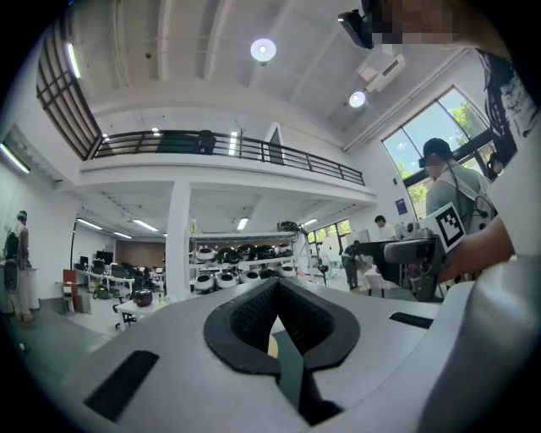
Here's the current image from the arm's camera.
In this picture, how far from the camera is the point at <367, 189>?
Approximately 3.58 metres.
What is the depth value of the point at <165, 182>?
Approximately 1.60 metres.
Need depth of the point at <273, 259> from the camera.
Approximately 1.99 metres.
